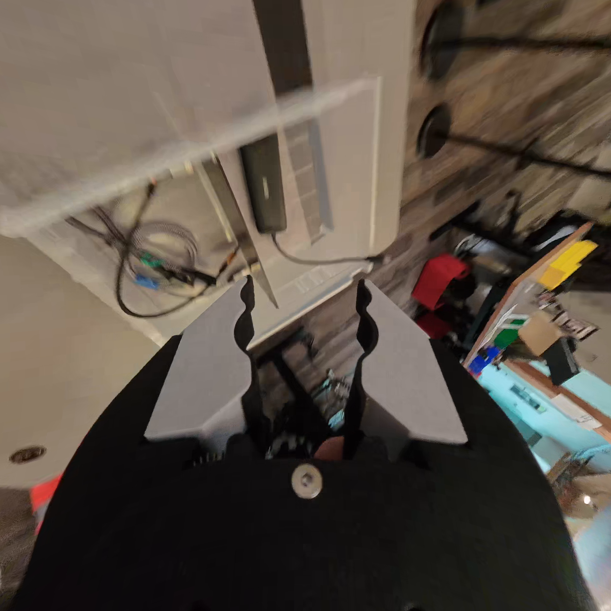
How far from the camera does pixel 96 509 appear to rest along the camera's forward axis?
4.9 centimetres

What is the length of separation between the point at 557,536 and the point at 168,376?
0.306 ft

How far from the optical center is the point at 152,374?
0.251ft

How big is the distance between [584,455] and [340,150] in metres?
7.759

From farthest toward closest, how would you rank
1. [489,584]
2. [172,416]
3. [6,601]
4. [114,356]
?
1. [6,601]
2. [114,356]
3. [172,416]
4. [489,584]

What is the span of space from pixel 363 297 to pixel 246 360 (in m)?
0.064

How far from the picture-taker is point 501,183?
7.260 feet

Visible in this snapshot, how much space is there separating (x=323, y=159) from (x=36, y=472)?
61.2 cm

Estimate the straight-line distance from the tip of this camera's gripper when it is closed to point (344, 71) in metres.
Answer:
0.282

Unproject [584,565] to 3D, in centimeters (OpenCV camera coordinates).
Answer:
(275.5, 256.4, 253.2)

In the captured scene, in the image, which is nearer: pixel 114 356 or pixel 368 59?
pixel 368 59

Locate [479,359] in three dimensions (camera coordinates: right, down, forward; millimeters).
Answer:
(1772, 550, 2616)

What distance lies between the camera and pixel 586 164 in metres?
3.055

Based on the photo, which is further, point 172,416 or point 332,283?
point 332,283

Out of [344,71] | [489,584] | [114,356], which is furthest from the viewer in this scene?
[114,356]

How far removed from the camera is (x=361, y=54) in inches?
11.18

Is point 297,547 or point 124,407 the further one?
point 124,407

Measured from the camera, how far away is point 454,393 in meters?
0.072

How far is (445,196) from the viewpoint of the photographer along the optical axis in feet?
6.098

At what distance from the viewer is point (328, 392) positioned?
2.851m

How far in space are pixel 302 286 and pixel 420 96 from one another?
55.66 inches

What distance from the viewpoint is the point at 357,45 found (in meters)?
0.275

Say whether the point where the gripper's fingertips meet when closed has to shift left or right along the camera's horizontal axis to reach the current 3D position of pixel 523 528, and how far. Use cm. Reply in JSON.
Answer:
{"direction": "right", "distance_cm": 3.9}

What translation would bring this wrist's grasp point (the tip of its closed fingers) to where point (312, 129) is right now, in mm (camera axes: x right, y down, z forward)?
(8, -193, 151)

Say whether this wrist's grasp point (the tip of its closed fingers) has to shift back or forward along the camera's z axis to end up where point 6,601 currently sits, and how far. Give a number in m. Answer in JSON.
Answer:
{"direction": "forward", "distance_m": 1.371}

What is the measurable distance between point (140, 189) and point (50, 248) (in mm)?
92

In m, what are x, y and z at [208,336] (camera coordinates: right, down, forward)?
(-0.034, 0.011, 0.091)
